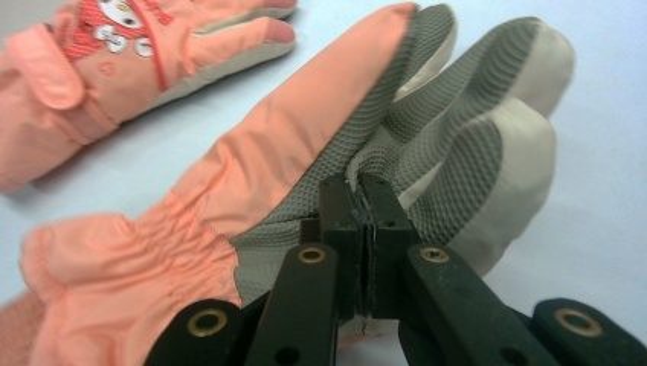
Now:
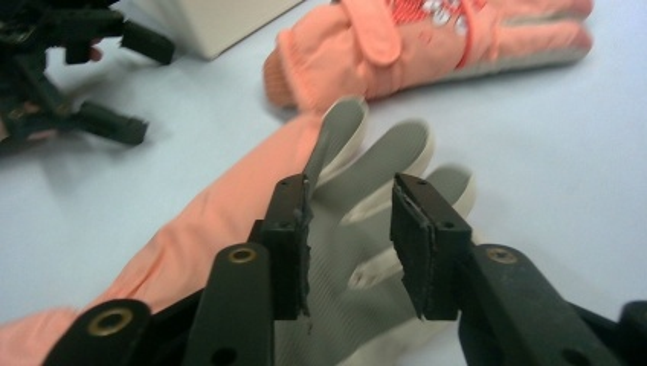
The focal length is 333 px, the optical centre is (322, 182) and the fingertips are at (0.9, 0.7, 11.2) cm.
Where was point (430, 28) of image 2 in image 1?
[109, 58]
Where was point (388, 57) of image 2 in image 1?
[70, 100]
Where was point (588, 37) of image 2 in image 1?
[281, 29]
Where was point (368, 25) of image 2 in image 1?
[37, 70]
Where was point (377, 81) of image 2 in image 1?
[76, 127]
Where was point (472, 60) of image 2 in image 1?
[171, 79]
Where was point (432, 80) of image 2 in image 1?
[146, 106]
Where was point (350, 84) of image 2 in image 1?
[41, 139]
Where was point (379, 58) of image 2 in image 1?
[59, 104]
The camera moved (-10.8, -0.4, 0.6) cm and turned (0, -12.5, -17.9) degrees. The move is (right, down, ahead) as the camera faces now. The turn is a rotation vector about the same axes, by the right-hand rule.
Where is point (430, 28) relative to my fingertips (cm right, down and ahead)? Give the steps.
Same point in image 1: (109, 58)
Lens distortion: small
Corrected for the turn = (109, 58) rotated by (0, 12.5, 17.9) degrees = (241, 26)
Disparity in x = 241 - 430 = -189 px
Pixels from centre = 241 - 322 = -81 px
Depth = (focal length · move right - pixels from centre · move ahead) / disparity = (333 · (-10.8) - (-81) · 0.6) / (-189) = (-3596.4 - (-48.6)) / (-189) = -3547.8 / (-189) = 18.8 cm
Right of the camera = (x - centre x) · depth / focal length = (430 - 322) · 18.8 / 333 = 6.1 cm
Down from the camera = (y - centre y) · depth / focal length = (28 - 182) · 18.8 / 333 = -8.7 cm
Offset = (right, down, depth) - fingertips = (6.1, -8.7, 18.8) - (0.9, 0.7, 11.2) = (5.2, -9.4, 7.6) cm
Between the fingers? no
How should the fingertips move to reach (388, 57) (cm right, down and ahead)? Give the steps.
Same point in image 1: (70, 100)
Lens distortion: small
Corrected for the turn = (70, 100) rotated by (0, 12.5, 17.9) degrees = (200, 55)
Disparity in x = 200 - 388 = -188 px
Pixels from centre = 200 - 322 = -122 px
Depth = (focal length · move right - pixels from centre · move ahead) / disparity = (333 · (-10.8) - (-122) · 0.6) / (-188) = (-3596.4 - (-73.2)) / (-188) = -3523.2 / (-188) = 18.7 cm
Right of the camera = (x - centre x) · depth / focal length = (388 - 322) · 18.7 / 333 = 3.7 cm
Down from the camera = (y - centre y) · depth / focal length = (57 - 182) · 18.7 / 333 = -7.0 cm
Offset = (right, down, depth) - fingertips = (3.7, -7.0, 18.7) - (0.9, 0.7, 11.2) = (2.8, -7.7, 7.5) cm
Between the fingers? no
